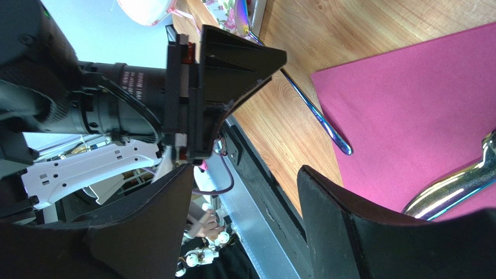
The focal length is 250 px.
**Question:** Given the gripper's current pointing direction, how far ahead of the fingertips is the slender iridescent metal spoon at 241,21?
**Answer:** 0.211 m

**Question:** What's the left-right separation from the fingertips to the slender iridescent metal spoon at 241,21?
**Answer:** left 0.003 m

